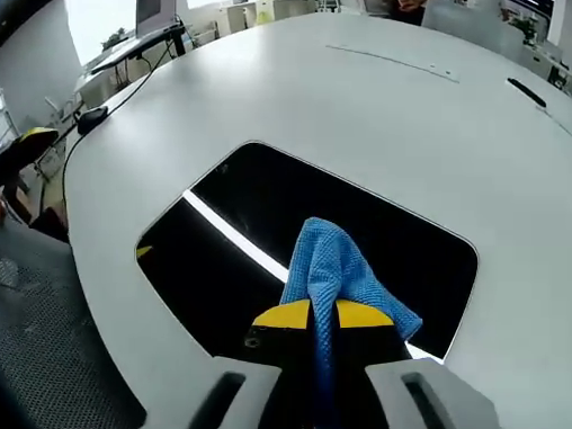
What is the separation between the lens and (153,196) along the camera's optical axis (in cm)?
20.6

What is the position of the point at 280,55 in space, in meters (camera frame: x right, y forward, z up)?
(-0.017, 0.397, 0.316)

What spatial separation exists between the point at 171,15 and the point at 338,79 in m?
0.661

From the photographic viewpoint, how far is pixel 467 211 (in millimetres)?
147

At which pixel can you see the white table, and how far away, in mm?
[409, 136], 205 mm

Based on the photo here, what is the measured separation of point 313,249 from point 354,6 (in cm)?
220.2

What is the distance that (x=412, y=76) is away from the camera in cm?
29.6

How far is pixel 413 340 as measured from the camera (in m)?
0.103

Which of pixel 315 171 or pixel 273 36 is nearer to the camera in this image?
pixel 315 171

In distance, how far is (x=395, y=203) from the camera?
0.163 meters

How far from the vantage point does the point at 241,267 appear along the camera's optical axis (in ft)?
0.488

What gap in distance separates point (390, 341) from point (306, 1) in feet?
14.660

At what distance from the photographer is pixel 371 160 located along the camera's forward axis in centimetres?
19.2

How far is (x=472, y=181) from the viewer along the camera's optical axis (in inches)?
6.37

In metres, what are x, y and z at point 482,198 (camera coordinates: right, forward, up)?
(0.166, 0.150, 0.010)

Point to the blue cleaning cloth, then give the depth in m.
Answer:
(330, 271), 0.114 m

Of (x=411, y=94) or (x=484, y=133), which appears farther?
(x=411, y=94)

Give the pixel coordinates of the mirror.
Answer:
(274,232)

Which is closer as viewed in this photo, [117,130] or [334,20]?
[117,130]

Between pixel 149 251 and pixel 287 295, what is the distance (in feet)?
0.390
